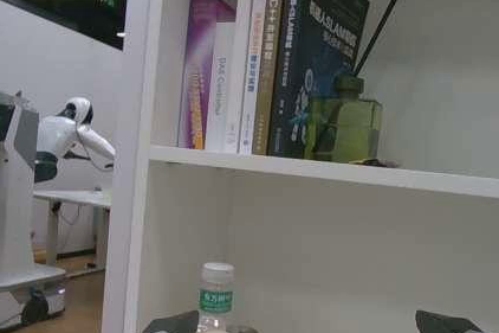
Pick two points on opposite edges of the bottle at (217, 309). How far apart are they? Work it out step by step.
Real size ≈ 4.2 cm
Edges: (199, 309), (231, 309)
Size in the image = 231 − 199 = 32 px
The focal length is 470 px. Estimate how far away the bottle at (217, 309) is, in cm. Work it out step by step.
Distance from the camera = focal length × real size ÷ size in the image = 470 × 4.2 ÷ 32 = 61.7 cm
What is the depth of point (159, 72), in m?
0.58
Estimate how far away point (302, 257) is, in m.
0.77
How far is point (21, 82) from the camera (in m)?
3.96
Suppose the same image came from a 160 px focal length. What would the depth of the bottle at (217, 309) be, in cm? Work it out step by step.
Distance from the camera = focal length × real size ÷ size in the image = 160 × 4.2 ÷ 32 = 21.0 cm
